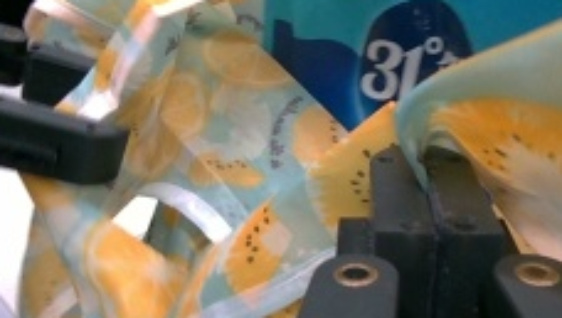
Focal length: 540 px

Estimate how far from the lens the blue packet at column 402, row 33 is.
about 183mm

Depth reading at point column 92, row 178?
about 182mm

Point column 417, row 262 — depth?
about 78mm

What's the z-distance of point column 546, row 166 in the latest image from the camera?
about 91mm

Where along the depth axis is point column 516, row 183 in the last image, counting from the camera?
about 96mm

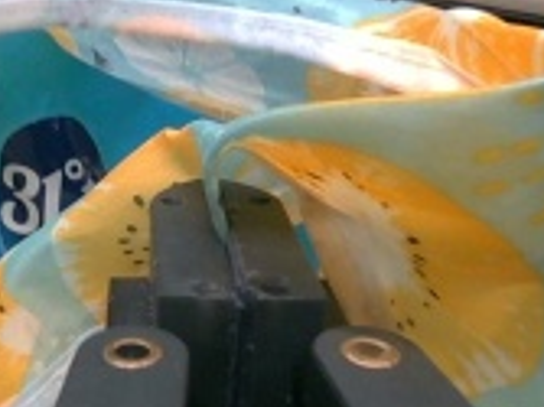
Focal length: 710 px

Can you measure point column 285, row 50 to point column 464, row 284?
about 54mm

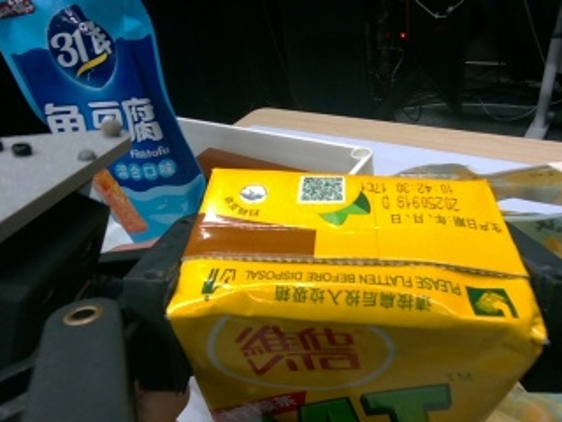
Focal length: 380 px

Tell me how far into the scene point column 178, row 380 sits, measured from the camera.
about 78mm

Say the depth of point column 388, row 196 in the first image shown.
about 89mm

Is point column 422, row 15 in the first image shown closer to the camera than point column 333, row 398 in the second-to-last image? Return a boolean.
false

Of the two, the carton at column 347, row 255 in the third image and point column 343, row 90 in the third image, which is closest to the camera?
the carton at column 347, row 255 in the third image

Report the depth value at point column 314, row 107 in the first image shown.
about 209mm

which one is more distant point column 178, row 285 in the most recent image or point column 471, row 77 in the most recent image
point column 471, row 77 in the most recent image

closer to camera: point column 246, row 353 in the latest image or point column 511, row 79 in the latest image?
point column 246, row 353 in the latest image

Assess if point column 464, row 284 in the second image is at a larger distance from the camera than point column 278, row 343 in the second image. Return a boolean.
true

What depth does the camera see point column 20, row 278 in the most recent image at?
about 84mm

